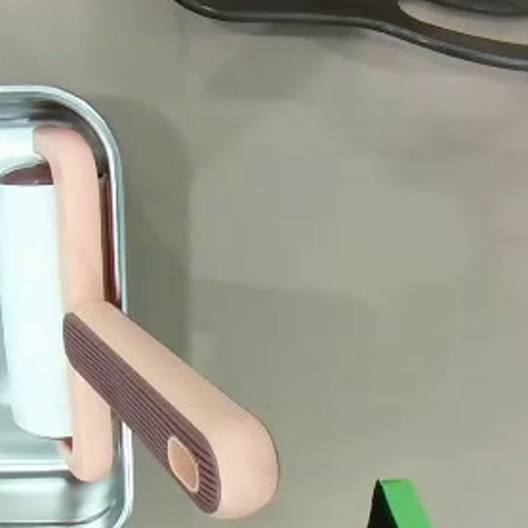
1. Suppose wrapping paper unrolled sideways across the frame reached the white roll first and the handle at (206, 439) second. Which edge, left or right, did it start at?
Left
2. In normalised coordinates running from -1 at the left edge to +1 at the right edge, is the roller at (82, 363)'s horizontal coordinate negative or positive?
Negative
3. If the camera were focused on the roller, would switching to the handle mean focusing farther away?
No
4. To set a block down between the handle and the roller in the image, which side of the handle should it go on, left or right?
Left
5. Flicking between left and right images of a stereo camera here, which would appear to jump less: the handle or the roller?
The roller
6. If the centre marker had to be moved to sit on the white roll, should the marker go left or right?
Left
